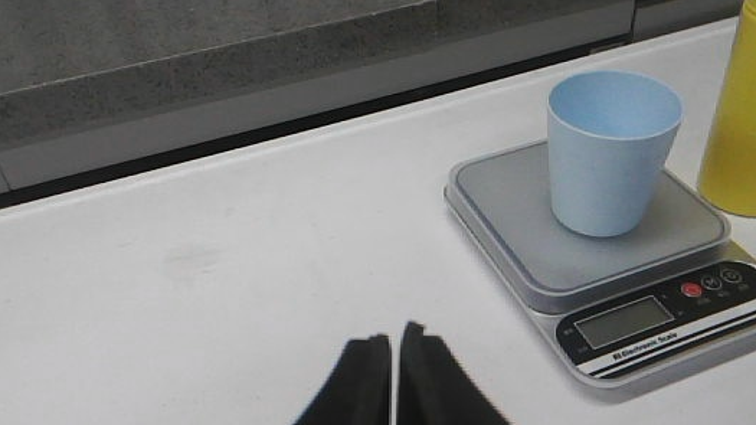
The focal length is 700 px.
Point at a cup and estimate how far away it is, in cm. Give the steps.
Position in the image: (614, 118)
Edges: (614, 71), (614, 235)
Span in pixels = 235 - 71 = 164 px
Physical span ≈ 10.1 cm
Distance from the camera = focal length × physical span / span in pixels = 700 × 10.1 / 164 = 43.1 cm
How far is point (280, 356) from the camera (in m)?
0.437
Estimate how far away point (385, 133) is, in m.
0.621
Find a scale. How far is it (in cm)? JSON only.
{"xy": [655, 303], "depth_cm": 42.3}
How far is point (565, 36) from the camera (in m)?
0.689
